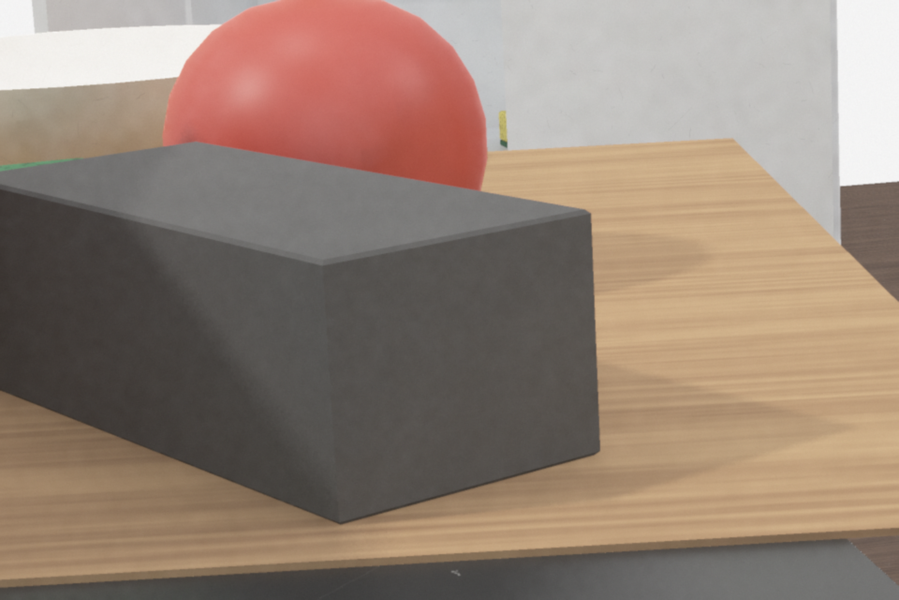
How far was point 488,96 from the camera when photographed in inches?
105.28

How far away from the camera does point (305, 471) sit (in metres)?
0.399

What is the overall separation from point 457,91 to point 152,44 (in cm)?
29.4

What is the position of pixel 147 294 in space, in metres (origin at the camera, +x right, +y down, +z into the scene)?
(-0.057, -0.001, 0.435)

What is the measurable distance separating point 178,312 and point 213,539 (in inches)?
2.12

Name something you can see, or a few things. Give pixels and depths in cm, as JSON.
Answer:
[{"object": "box", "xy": [302, 322], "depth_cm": 39.1}]

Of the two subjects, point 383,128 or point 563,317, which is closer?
point 563,317

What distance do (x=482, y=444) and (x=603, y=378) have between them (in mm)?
78

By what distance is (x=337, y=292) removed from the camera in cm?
38.6

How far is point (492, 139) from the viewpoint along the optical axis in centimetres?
259.6

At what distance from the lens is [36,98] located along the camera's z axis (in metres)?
0.662

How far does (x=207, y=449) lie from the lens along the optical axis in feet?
1.398

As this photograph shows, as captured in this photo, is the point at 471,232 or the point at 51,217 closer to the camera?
the point at 471,232

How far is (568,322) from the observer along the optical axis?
418 mm

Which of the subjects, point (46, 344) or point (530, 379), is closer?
point (530, 379)

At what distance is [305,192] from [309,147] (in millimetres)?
83

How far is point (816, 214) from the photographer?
2325 mm

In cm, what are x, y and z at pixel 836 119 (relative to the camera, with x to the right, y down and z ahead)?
(39.2, -18.3, 231.6)
